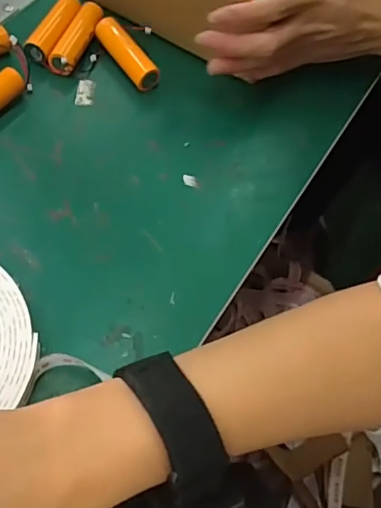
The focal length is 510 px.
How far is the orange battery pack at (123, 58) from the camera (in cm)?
42.7
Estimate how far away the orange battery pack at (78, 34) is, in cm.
42.9
